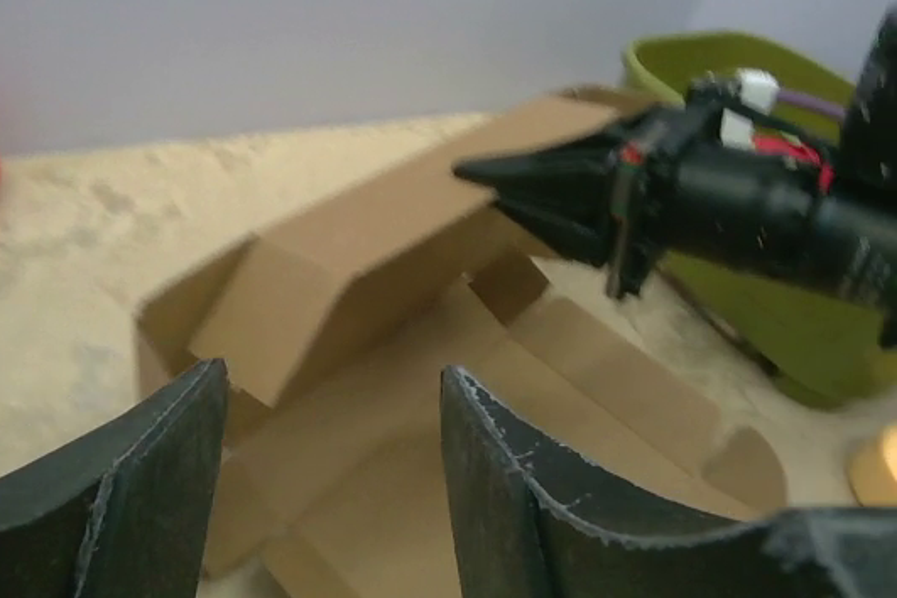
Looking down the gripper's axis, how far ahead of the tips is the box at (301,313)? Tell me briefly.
85 millimeters in the pointing direction.
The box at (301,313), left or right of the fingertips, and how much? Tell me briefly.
Should be 18 millimeters to the left.
